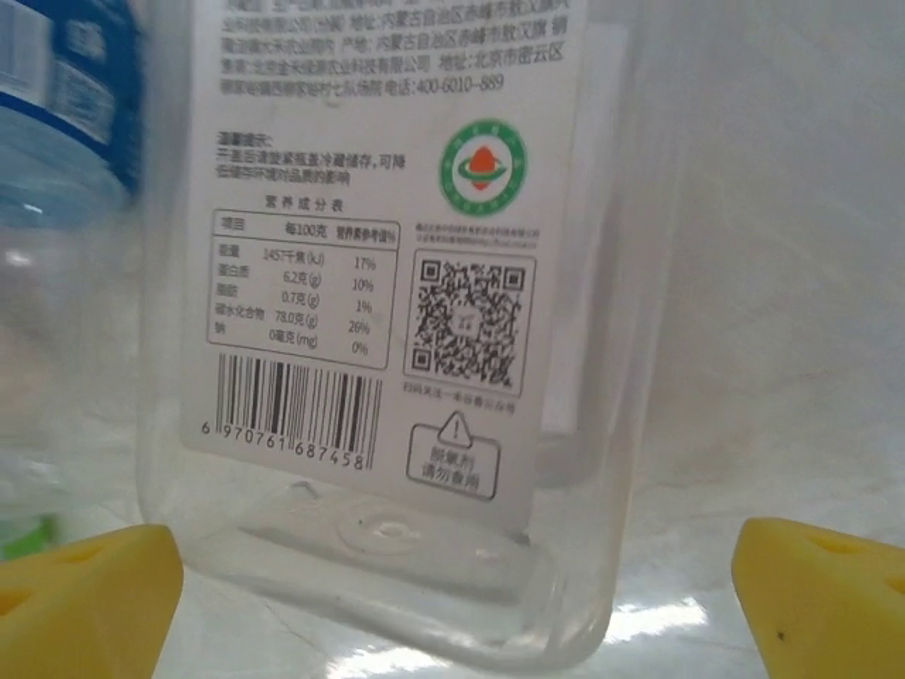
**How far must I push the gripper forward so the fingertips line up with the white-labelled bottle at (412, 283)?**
approximately 2.3 in

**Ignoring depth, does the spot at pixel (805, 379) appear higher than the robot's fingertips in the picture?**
yes

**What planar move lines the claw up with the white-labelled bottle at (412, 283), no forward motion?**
left: 0.4 in, up: 1.0 in

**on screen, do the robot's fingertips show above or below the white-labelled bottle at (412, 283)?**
below

